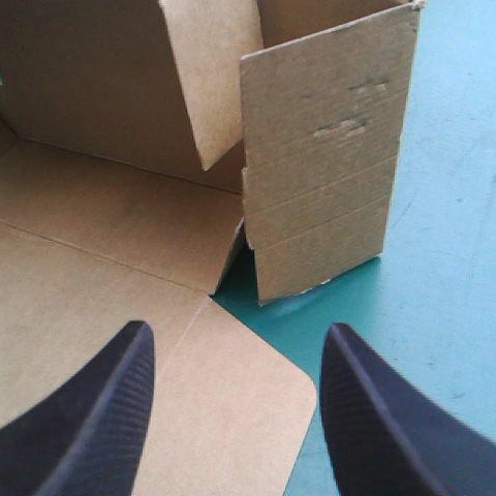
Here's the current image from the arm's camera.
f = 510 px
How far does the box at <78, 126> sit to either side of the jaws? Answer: 5.3 in to the left.
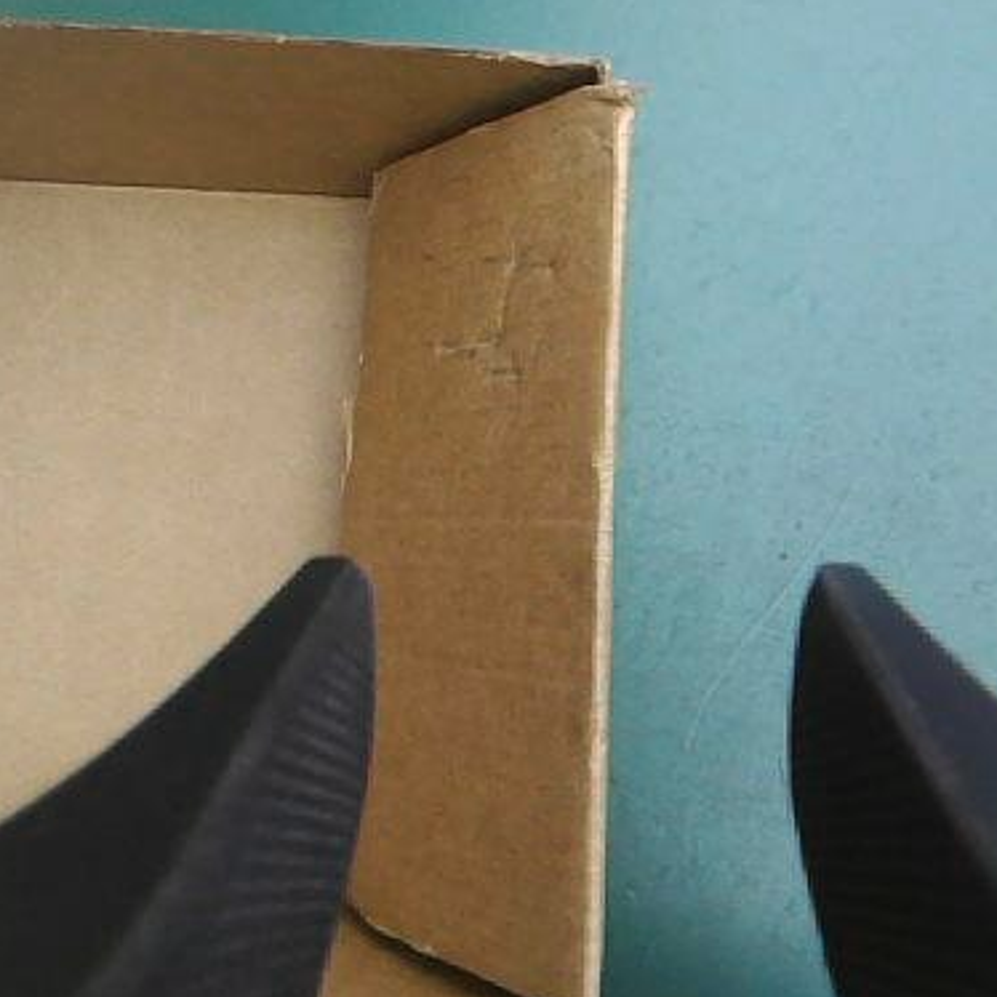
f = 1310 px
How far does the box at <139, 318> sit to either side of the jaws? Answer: 4.7 in to the left.
